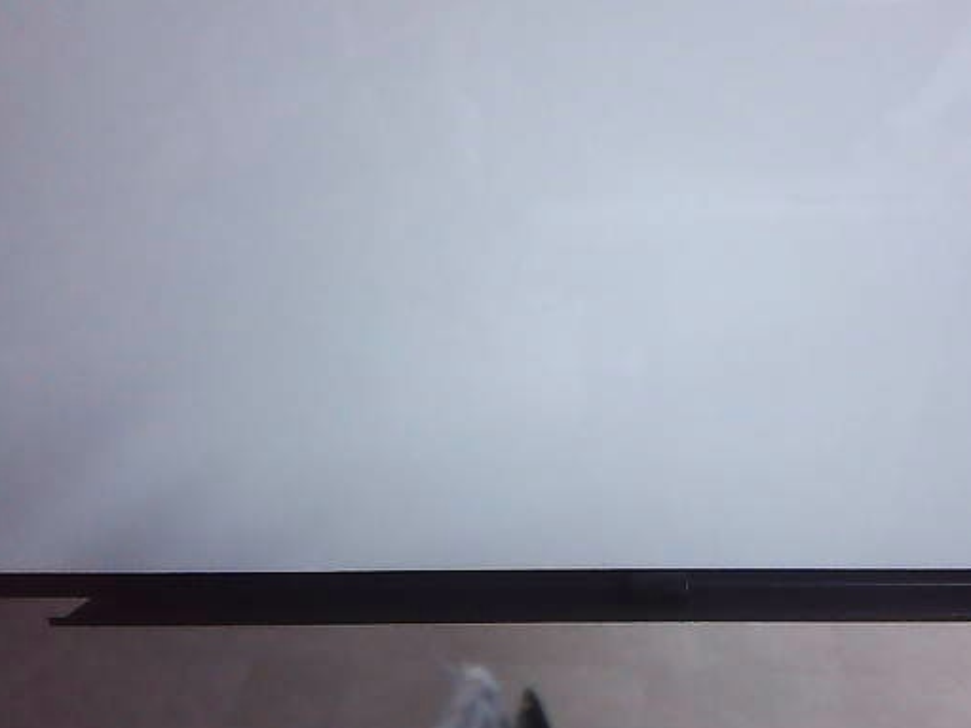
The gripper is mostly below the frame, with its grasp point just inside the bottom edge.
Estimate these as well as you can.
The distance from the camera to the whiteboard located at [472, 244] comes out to 40.0 centimeters.
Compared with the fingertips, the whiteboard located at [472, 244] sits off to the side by 4.8 centimeters left.
